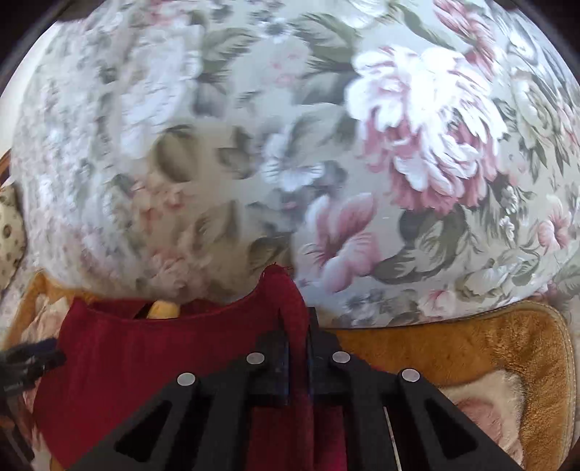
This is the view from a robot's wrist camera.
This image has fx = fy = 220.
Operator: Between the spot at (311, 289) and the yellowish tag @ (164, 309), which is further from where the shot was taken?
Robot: the yellowish tag @ (164, 309)
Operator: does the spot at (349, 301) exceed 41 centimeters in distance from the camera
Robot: no
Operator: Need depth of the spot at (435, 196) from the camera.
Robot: 11.6 centimeters
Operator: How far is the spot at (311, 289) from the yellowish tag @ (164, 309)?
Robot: 14.5 centimeters
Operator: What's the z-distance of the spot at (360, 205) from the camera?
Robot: 13.1 centimeters
